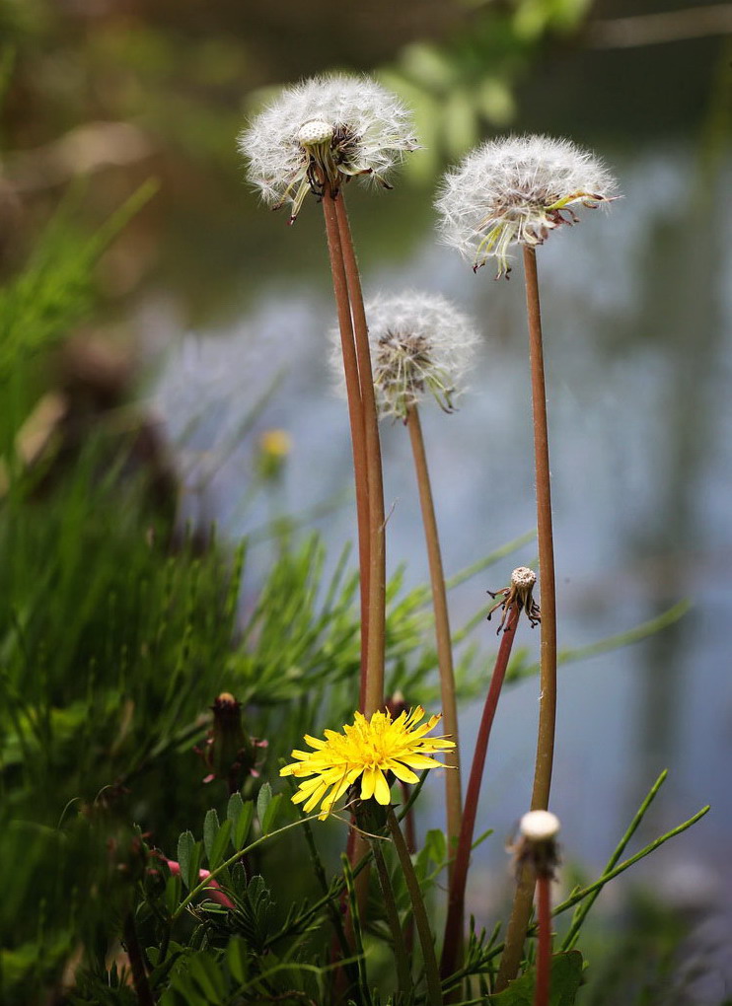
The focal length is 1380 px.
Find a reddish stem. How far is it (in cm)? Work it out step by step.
Location: (374, 474)
Opposite edges: (341, 189), (382, 704)
Size in the image = sqrt((382 - 341)**2 + (704 - 189)**2) = 517 px
Real size ~ 12.9 cm
Depth = focal length * real size / size in the image = 1380 * 12.9 / 517 = 34.4 cm
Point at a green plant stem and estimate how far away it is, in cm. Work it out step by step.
Location: (546, 617)
Opposite edges: (500, 990), (536, 255)
Size in the image = sqrt((536 - 500)**2 + (990 - 255)**2) = 736 px
Real size ~ 17.6 cm
Depth = focal length * real size / size in the image = 1380 * 17.6 / 736 = 33.0 cm
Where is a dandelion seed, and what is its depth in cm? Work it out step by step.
Location: (518, 194)
Opposite edges: (441, 227), (600, 162)
Size in the image = sqrt((600 - 441)**2 + (227 - 162)**2) = 172 px
Real size ~ 4.3 cm
Depth = focal length * real size / size in the image = 1380 * 4.3 / 172 = 34.5 cm
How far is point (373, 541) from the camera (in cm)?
34.8
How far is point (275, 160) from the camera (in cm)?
36.1
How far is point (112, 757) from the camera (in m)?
0.450
